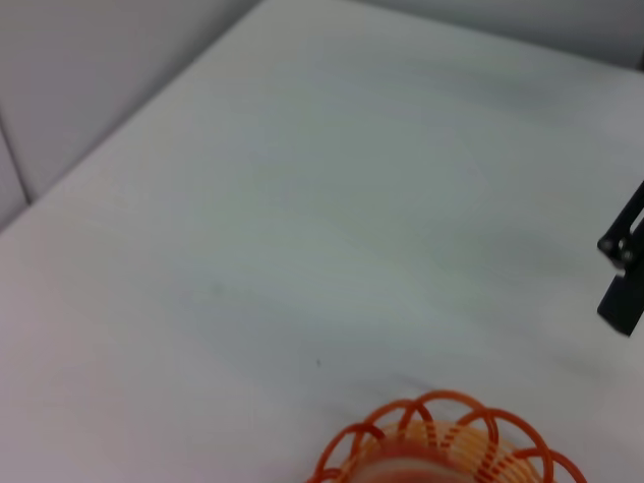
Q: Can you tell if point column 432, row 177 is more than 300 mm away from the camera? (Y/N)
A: Y.
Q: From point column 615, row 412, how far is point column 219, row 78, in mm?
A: 391 mm.
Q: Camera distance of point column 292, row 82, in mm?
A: 538 mm.
